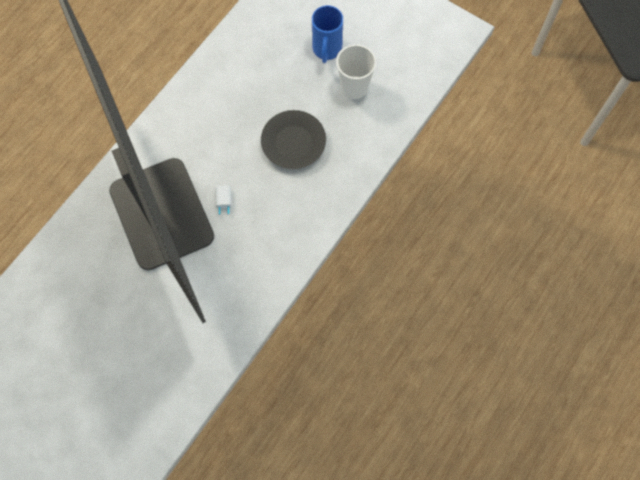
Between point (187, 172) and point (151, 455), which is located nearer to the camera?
point (151, 455)

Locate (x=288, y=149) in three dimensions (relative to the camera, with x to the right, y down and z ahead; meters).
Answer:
(-0.068, -0.197, 1.763)

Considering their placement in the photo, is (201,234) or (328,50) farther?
(328,50)

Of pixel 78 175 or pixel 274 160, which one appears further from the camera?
pixel 78 175

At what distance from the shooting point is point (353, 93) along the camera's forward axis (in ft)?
5.829

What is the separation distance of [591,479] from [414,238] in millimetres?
908

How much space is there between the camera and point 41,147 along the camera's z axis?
2785 millimetres

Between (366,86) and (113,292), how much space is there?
27.27 inches

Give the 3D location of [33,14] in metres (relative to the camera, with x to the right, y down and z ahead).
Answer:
(-1.048, -0.825, 2.966)

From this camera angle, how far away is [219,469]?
7.949 feet

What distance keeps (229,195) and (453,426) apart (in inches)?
45.78

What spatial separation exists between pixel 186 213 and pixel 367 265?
3.388ft

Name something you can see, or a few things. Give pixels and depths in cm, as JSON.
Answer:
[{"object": "plug", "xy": [223, 198], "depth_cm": 170.6}, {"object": "plate", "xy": [293, 139], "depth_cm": 177.1}]

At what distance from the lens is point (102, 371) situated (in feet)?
5.273

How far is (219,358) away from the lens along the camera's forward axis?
161.4cm

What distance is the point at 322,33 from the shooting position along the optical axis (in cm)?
174.4

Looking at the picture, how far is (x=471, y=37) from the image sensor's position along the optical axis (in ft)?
6.098

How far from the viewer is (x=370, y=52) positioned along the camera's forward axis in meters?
1.726
